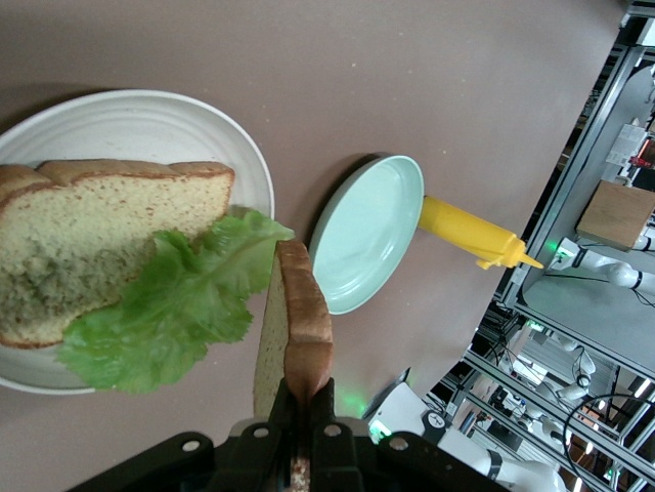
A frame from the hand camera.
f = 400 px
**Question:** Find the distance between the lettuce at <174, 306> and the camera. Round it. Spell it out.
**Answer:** eleven inches

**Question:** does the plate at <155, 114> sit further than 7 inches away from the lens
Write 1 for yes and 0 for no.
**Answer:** 1

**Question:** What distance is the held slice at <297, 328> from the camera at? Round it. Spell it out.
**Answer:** six inches

